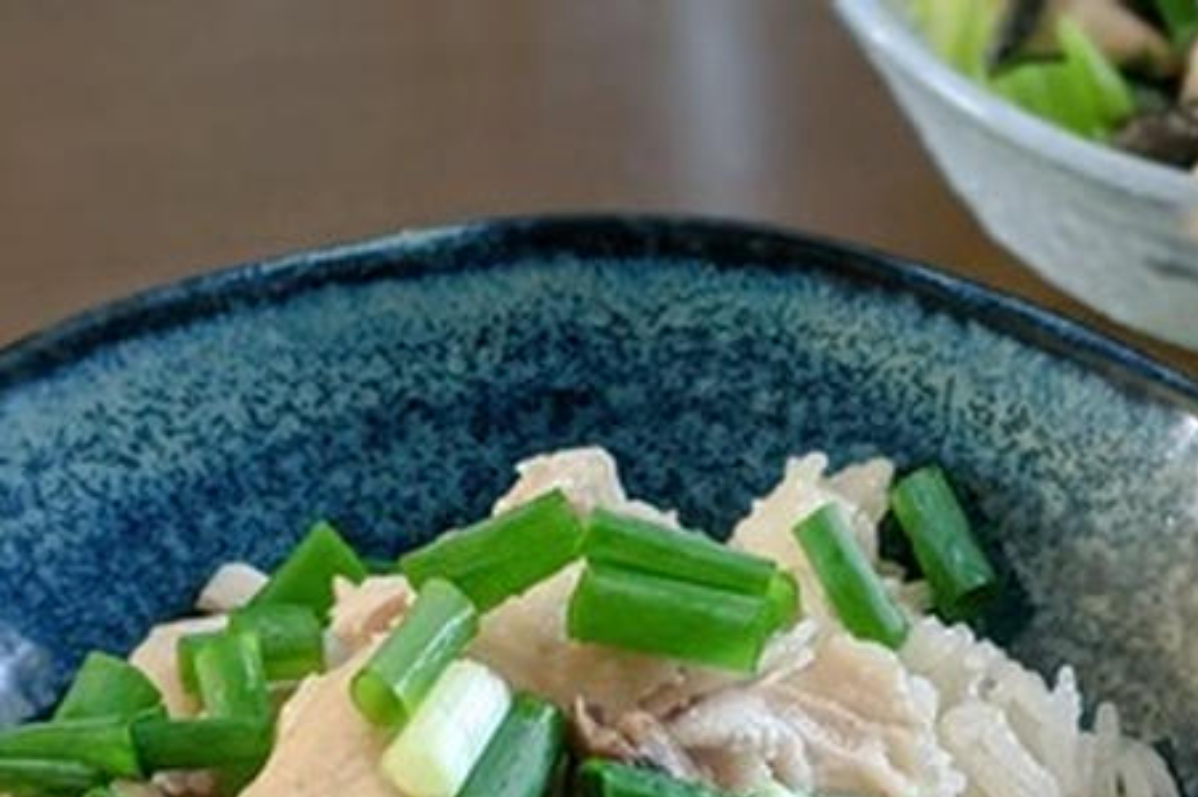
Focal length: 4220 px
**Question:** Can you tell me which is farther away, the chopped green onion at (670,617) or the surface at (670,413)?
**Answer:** The surface at (670,413)

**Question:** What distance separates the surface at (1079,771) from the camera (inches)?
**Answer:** 17.6 in

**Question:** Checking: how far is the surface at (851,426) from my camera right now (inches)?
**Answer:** 18.7 in

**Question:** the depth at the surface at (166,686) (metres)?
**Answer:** 0.438 m

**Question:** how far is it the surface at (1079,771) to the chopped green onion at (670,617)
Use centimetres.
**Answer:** 5.9 cm

